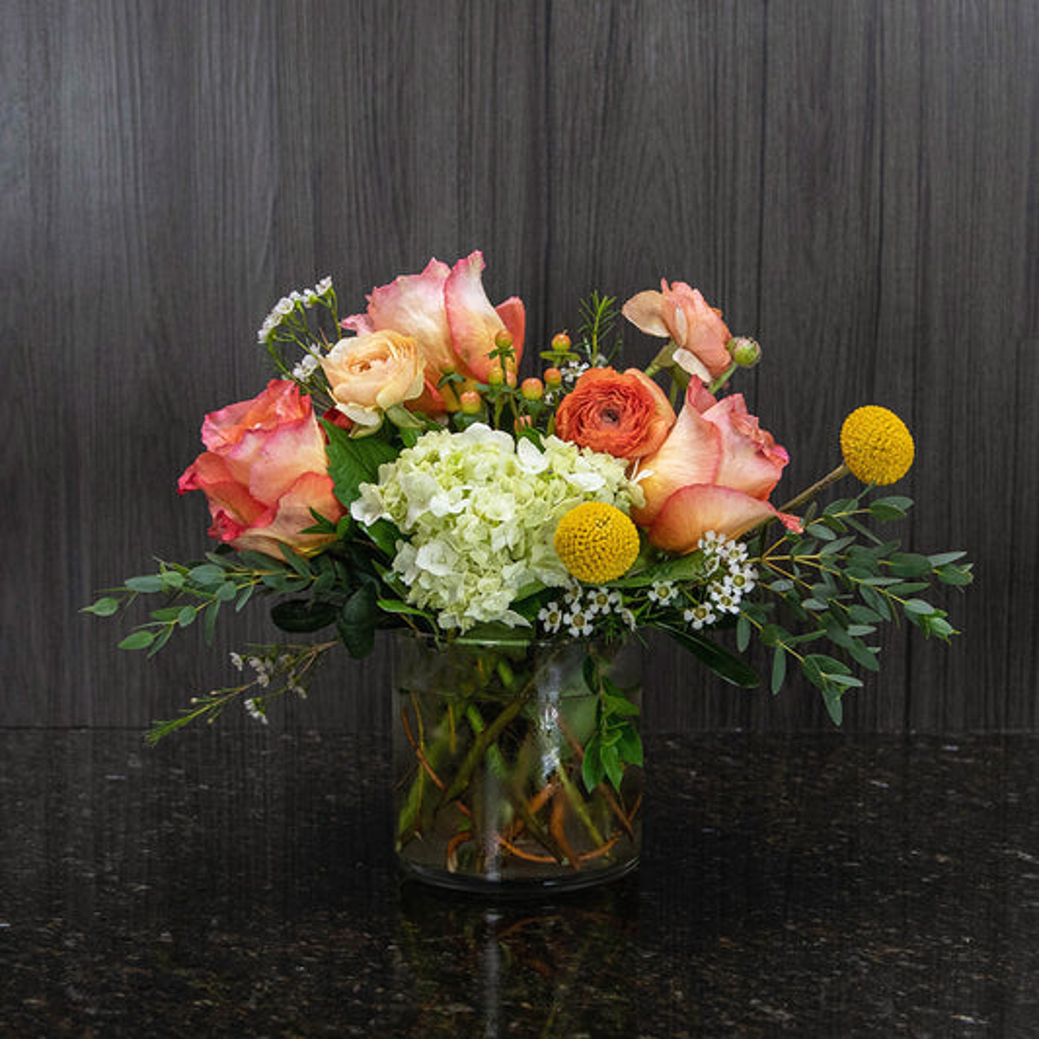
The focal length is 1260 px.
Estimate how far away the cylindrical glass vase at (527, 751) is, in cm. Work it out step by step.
Opposite edges: (517, 647), (517, 894)
True size ≈ 15.9 cm
Size in pixels = 894 - 647 = 247 px
Depth = focal length * true size / size in pixels = 1260 * 15.9 / 247 = 81.1 cm
